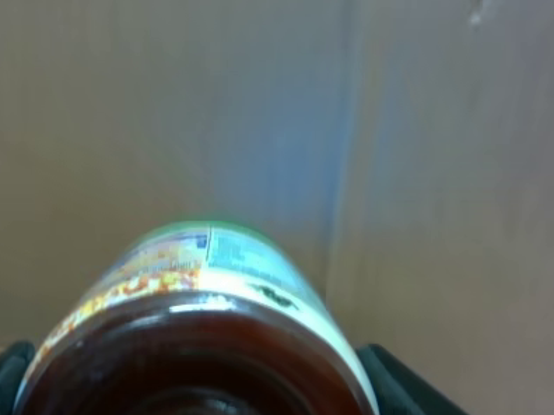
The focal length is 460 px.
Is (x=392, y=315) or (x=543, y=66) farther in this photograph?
(x=392, y=315)

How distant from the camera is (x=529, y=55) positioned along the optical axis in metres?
0.170

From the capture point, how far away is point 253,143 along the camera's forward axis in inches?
8.04

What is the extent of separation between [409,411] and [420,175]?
139 mm

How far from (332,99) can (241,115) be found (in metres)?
0.039

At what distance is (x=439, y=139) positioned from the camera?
0.624ft

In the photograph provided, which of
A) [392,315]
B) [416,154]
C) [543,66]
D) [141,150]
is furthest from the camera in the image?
[392,315]

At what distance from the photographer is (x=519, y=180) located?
19.3 cm

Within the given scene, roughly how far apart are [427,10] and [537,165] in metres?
0.074

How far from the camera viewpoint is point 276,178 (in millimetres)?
211

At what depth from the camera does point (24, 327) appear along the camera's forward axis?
0.306 meters

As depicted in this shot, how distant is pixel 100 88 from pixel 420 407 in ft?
0.622

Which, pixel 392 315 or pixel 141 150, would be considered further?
pixel 392 315

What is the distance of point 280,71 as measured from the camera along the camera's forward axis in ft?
0.612

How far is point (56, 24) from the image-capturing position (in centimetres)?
19.2

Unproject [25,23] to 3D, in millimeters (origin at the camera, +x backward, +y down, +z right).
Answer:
(-194, -86, -116)

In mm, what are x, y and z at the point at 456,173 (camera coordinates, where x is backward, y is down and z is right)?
(-196, -14, 72)

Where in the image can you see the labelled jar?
(203, 319)
